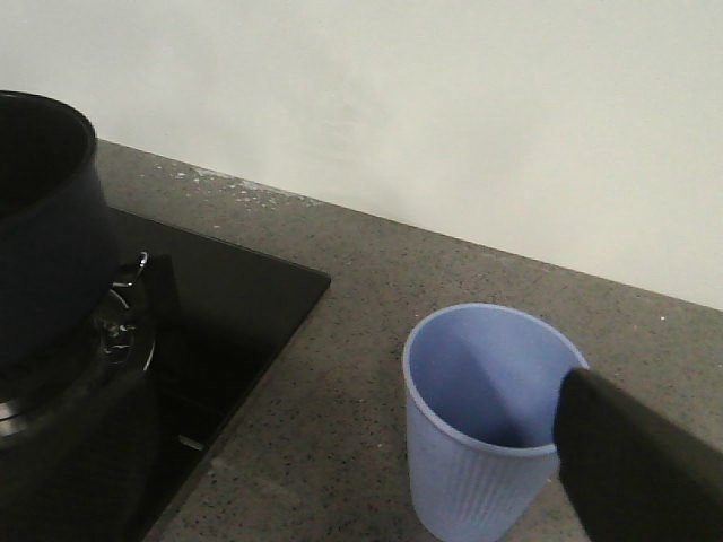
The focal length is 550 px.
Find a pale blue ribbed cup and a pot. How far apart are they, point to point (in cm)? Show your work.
Pale blue ribbed cup: at (486, 366), depth ≈ 28.9 cm
Pot: at (59, 245), depth ≈ 27.1 cm
Offset across the image ≈ 22.0 cm
Depth offset = 28.9 - 27.1 = 1.8 cm
Total distance = √(offset across the image² + depth offset²) = √(22.0² + 1.8²) = 22.1 cm
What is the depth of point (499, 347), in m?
0.28
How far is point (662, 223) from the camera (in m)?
0.42
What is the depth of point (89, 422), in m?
0.09
